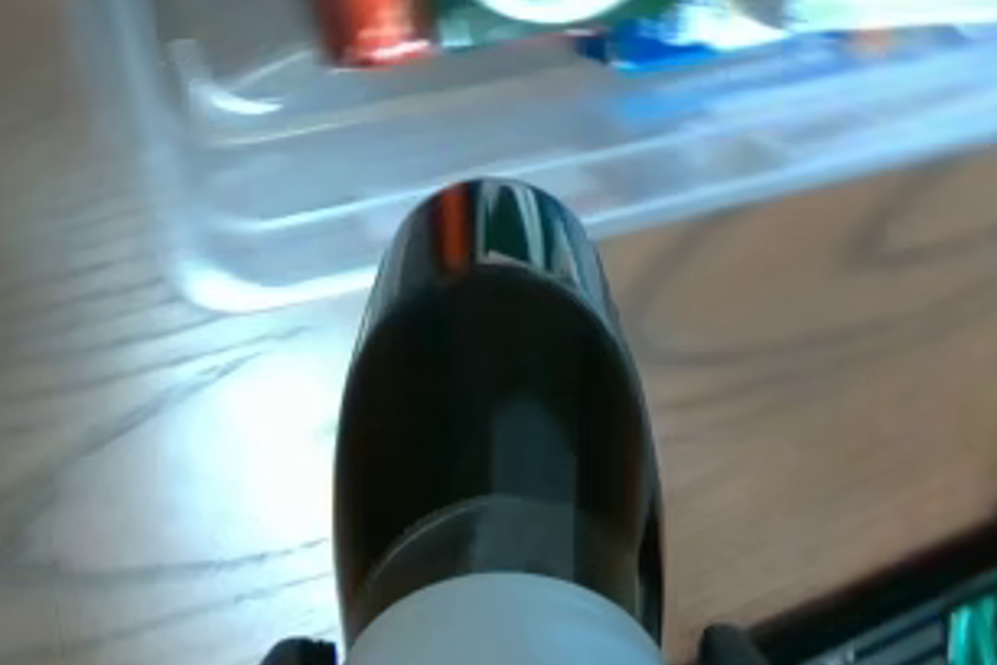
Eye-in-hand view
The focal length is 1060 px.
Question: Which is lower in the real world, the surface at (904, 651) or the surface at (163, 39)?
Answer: the surface at (163, 39)

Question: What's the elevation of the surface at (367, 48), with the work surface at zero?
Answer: ~5.0 cm

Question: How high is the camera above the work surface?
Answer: ~29.3 cm

